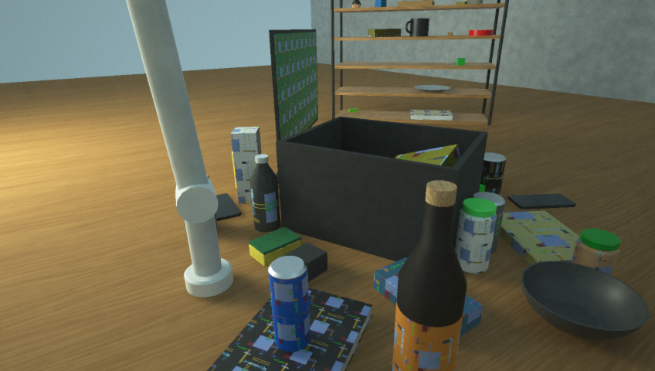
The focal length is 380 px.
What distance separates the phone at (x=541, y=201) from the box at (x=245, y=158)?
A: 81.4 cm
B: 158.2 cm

A

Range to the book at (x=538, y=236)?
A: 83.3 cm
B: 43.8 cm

A

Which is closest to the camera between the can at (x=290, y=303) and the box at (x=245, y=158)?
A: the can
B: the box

A

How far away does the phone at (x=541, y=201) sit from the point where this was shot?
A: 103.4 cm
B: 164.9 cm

A

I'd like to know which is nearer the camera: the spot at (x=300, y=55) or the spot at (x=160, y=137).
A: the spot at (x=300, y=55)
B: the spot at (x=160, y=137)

A

